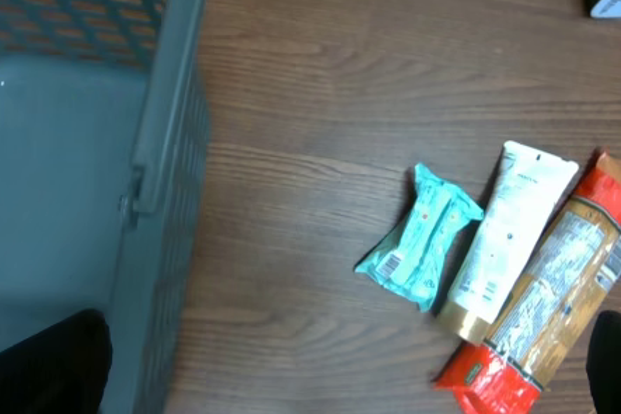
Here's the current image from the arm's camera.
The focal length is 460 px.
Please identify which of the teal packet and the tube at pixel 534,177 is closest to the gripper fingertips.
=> the teal packet
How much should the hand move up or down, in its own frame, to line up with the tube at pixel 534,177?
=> down: 136 mm
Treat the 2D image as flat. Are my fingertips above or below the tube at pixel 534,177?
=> below
